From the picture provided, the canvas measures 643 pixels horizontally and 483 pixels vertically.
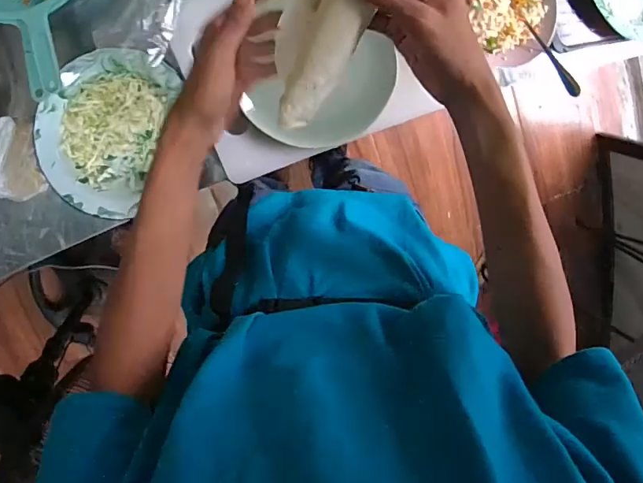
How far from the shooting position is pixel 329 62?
330mm

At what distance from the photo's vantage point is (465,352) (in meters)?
0.31

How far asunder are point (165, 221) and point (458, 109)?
23.8 centimetres

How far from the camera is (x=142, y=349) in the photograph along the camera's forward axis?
349 mm

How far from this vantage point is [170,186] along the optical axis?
35.1 centimetres

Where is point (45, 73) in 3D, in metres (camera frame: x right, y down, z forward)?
(-0.301, -0.195, 0.454)

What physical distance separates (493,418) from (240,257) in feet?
1.03

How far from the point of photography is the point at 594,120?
4.763 ft

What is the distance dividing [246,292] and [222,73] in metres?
0.21

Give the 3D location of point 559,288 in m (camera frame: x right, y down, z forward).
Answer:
(0.195, 0.035, 0.356)

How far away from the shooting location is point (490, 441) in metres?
0.24

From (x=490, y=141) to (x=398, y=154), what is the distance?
1.14 m

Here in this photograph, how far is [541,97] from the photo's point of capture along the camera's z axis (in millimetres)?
1437

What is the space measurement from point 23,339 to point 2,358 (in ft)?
0.66

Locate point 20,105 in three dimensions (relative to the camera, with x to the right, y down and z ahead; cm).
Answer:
(-42.8, -20.7, 58.4)

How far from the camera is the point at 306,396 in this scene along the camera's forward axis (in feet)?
0.99

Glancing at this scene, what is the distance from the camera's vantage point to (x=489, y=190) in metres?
0.36
